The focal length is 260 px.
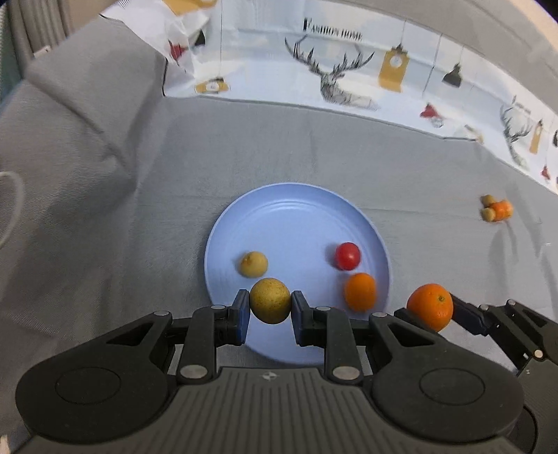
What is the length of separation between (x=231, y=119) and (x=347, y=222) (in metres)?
0.235

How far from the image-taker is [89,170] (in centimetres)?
18.7

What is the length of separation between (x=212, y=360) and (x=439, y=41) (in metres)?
0.671

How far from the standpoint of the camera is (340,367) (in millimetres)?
62

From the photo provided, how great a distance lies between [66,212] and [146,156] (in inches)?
6.78

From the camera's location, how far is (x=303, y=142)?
1.201ft

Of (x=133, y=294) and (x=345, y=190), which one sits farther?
(x=345, y=190)

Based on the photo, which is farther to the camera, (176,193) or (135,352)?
(176,193)

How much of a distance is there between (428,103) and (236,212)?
531 millimetres

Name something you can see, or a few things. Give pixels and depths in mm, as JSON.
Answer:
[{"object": "printed deer-pattern sheet", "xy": [348, 69], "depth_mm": 462}, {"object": "small yellow fruit", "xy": [253, 263], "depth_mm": 243}, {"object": "small orange", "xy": [360, 291], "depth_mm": 239}, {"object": "yellow-green fruit", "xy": [269, 304], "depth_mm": 128}, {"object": "blue plate", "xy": [295, 216], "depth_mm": 292}, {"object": "red tomato", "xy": [347, 256], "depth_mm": 259}]

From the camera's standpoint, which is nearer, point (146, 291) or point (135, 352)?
point (135, 352)

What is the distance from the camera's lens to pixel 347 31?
15.34 inches

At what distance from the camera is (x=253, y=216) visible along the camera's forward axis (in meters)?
0.280

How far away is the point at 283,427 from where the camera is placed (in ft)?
0.139

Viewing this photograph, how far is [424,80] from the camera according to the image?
447mm

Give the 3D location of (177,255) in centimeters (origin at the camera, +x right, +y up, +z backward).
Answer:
(-10.0, -2.3, -26.0)

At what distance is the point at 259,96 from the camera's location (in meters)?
0.407

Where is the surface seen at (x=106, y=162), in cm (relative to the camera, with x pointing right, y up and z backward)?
(-16.3, 7.0, -21.1)
